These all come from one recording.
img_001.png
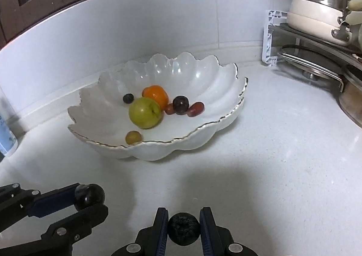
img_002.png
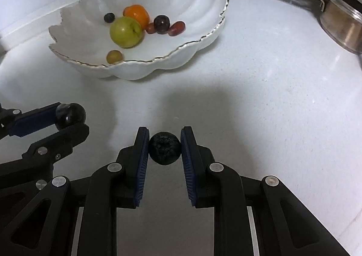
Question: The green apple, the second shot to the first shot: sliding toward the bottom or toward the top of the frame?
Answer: Toward the bottom

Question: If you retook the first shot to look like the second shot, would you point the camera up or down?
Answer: Down

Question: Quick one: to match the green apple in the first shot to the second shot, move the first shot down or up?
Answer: Up

